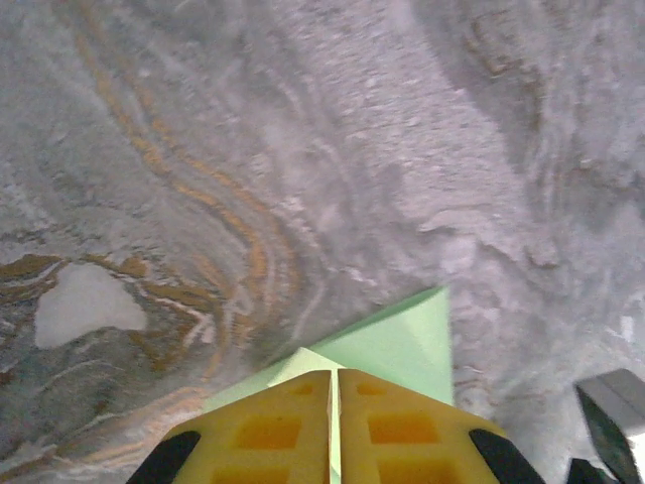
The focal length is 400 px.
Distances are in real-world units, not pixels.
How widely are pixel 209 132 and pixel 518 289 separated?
0.553 ft

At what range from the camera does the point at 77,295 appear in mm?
86

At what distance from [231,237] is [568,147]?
19.8 centimetres

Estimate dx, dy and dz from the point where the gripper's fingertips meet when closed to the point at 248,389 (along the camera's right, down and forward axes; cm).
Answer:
(-2.4, 0.7, 2.0)

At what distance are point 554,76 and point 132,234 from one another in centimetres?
20.8

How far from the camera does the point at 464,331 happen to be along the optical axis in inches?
6.84

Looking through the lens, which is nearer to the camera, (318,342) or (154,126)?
(154,126)

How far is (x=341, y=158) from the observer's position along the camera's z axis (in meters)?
0.12

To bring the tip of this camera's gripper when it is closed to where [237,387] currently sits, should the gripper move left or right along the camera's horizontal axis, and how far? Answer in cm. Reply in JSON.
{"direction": "left", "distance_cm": 2.7}

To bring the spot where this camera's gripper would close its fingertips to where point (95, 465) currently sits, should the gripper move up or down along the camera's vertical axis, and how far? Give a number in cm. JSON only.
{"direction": "down", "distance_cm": 1.7}

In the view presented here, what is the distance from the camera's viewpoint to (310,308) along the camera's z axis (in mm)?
123

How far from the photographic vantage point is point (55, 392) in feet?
0.28

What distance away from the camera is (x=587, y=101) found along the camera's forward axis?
22.2cm

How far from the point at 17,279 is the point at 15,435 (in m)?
0.03

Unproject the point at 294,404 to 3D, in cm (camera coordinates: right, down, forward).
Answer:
(-0.6, 3.0, 7.2)

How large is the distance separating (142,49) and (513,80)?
155mm

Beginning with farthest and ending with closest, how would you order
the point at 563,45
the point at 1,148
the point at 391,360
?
the point at 563,45
the point at 391,360
the point at 1,148

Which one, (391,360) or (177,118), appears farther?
(391,360)

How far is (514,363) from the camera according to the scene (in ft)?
0.67

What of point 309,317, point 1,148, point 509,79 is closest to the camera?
point 1,148

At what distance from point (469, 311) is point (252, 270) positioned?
10.8 centimetres

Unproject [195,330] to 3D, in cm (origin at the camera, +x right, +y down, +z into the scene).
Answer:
(-3.4, 2.3, 10.2)

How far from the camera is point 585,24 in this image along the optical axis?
0.689ft

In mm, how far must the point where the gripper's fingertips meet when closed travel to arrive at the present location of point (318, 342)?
34

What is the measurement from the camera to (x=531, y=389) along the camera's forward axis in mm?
220

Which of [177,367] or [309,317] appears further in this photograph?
[309,317]

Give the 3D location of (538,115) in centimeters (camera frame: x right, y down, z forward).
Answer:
(10.3, -6.2, 19.2)
